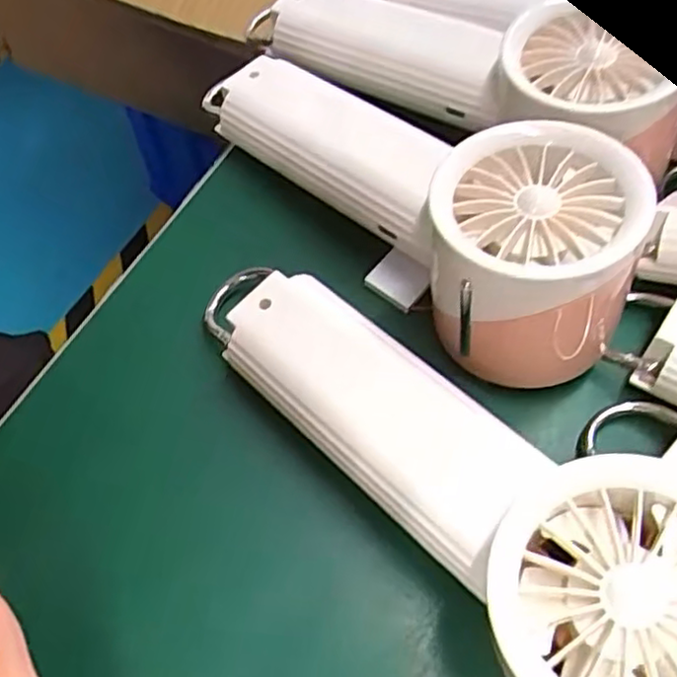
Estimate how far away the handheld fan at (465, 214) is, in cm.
25.3
